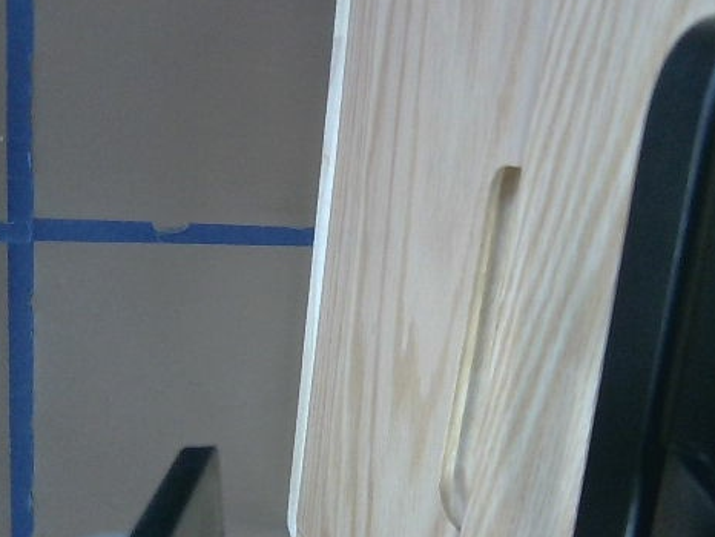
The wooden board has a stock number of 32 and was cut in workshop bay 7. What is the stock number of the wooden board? The wooden board's stock number is 32.
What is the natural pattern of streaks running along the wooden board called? Grain
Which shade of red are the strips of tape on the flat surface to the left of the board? The strips of tape are not red; they are blue.
Check whether the distance from the camera to the spot at (663, 310) is below 6.9 centimetres. No
how far between pixel (252, 23) and the spot at (663, 310)
(Unit: cm) Round it. Spell it out. Twenty-six centimetres
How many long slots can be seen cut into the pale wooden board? Just one
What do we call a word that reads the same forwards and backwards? A word that reads the same both ways is called a palindrome.
